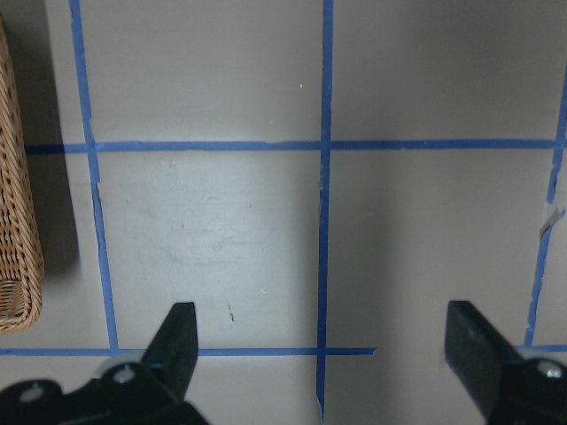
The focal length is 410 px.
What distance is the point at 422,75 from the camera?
408 mm

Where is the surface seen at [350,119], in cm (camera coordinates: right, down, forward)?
(6.0, -9.3, 41.9)

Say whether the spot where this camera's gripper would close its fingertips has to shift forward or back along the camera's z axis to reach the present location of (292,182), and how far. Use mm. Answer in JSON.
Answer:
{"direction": "forward", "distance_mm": 276}

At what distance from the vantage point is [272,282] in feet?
1.519

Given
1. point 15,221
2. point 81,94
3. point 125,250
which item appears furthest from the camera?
point 125,250

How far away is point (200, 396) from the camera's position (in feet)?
1.638

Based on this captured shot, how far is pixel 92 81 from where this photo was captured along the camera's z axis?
411mm

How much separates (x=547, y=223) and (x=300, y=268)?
0.886 ft

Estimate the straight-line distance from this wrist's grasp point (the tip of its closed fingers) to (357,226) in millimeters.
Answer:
294

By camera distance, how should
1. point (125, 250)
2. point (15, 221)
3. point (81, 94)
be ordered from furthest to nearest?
point (125, 250)
point (81, 94)
point (15, 221)

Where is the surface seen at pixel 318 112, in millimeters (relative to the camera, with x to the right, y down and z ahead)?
(28, -100, 417)

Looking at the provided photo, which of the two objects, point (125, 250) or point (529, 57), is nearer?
point (529, 57)

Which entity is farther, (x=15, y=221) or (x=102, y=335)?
(x=102, y=335)

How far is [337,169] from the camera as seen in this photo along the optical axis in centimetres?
43.2

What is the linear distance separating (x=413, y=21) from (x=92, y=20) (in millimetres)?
308

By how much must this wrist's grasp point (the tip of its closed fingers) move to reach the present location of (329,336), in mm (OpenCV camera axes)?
(33, 107, 320)

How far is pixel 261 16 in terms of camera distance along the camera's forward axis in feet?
1.298

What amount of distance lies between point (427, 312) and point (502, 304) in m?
0.085

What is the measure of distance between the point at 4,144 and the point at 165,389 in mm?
354

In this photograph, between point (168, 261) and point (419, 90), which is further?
point (168, 261)

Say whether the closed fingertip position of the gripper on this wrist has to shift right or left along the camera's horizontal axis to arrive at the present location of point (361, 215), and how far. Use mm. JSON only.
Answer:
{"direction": "right", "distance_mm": 64}

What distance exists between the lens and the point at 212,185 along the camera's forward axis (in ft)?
1.432

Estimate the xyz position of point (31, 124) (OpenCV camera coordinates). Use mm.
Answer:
(-264, -88, 421)

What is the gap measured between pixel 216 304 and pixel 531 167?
36.8 cm

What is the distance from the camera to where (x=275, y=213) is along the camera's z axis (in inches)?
17.46

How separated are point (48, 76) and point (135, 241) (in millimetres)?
186

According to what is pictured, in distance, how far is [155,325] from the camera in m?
0.476
